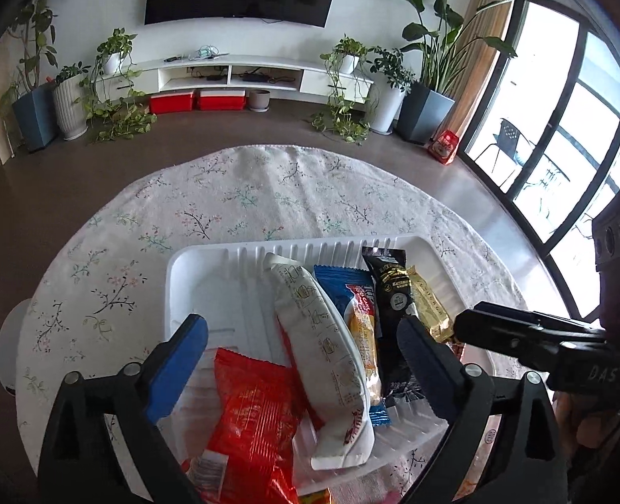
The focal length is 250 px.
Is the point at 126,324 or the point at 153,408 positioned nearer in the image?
the point at 153,408

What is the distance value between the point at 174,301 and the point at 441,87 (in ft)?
7.34

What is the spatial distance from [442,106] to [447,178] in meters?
0.65

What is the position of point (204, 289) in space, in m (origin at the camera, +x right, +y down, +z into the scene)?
(-0.088, 0.032, 0.194)

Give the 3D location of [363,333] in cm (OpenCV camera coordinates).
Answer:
(3.9, 5.9, 16.8)

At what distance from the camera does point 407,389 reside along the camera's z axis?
6.37 inches

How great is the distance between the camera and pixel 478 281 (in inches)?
11.50

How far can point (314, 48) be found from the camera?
1.43 meters

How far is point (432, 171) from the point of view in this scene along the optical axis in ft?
5.44

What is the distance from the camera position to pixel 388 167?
4.855 feet

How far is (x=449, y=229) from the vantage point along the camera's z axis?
35.1 cm

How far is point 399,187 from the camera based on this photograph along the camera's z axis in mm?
389

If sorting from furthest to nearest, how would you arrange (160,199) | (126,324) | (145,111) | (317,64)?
(317,64) > (145,111) > (160,199) > (126,324)

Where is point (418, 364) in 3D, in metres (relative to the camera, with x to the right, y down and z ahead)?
(0.043, 0.045, 0.084)

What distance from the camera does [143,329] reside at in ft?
0.53

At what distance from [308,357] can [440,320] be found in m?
0.14

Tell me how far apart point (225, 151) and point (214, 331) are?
0.27 meters

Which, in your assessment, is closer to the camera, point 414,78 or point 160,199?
point 160,199

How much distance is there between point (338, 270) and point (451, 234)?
0.24 m

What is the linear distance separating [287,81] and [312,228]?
68.76 inches

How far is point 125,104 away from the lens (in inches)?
42.64

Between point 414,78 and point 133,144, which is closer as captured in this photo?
point 133,144

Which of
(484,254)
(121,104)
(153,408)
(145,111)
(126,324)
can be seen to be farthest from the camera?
(145,111)
